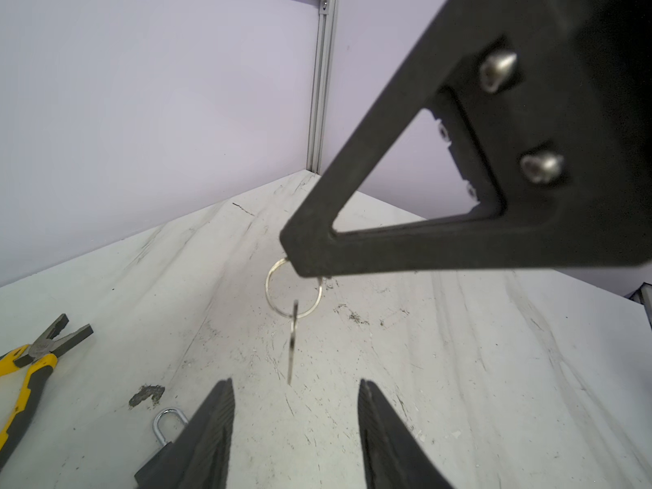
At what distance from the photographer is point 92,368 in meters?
0.27

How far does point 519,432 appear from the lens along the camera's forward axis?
297 millimetres

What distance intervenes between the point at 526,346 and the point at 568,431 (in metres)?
0.10

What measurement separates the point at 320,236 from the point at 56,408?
331 millimetres

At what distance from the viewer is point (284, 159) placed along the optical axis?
733 millimetres

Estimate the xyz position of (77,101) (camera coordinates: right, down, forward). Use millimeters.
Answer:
(-341, -184, 343)

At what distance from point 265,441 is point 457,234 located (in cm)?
26.2

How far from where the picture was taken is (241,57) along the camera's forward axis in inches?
20.33

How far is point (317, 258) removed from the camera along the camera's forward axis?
0.08 meters

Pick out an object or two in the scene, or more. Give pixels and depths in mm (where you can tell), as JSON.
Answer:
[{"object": "ring", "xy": [267, 287]}, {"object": "table", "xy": [487, 338], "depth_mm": 389}]

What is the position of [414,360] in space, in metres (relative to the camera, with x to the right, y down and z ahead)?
(0.104, 0.129, 0.344)

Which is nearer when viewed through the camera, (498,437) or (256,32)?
(498,437)

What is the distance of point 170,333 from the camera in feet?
1.04

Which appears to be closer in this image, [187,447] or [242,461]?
[187,447]

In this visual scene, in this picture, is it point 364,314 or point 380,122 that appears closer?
point 380,122

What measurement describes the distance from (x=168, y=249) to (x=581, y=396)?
22.67 inches

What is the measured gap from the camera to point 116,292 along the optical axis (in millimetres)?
350

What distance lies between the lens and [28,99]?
0.30 m
